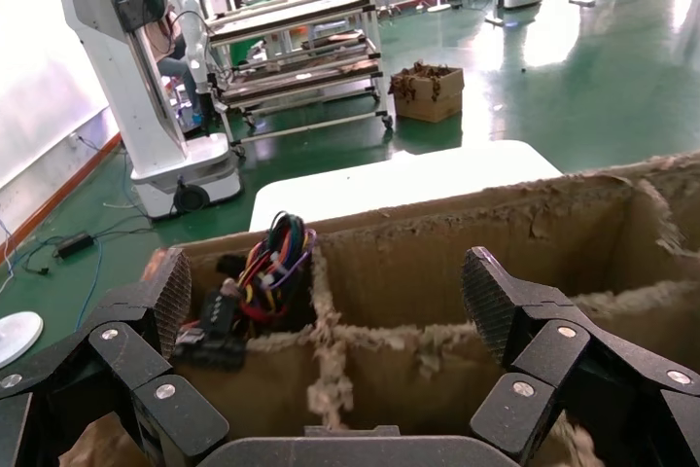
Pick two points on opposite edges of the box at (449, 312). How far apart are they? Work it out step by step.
True span ≈ 12.4 cm
Opposite edges: (429, 202), (469, 417)
Apparent span = sqrt((469 - 429)^2 + (417 - 202)^2) = 219 px
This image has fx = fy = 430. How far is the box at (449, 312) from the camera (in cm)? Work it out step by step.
Distance = focal length * true span / apparent span = 430 * 12.4 / 219 = 24.3 cm
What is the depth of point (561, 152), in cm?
226.4
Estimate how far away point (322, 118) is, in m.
3.401
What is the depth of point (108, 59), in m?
2.091
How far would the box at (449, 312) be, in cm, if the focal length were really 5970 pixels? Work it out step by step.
Distance = focal length * true span / apparent span = 5970 * 12.4 / 219 = 338.0 cm
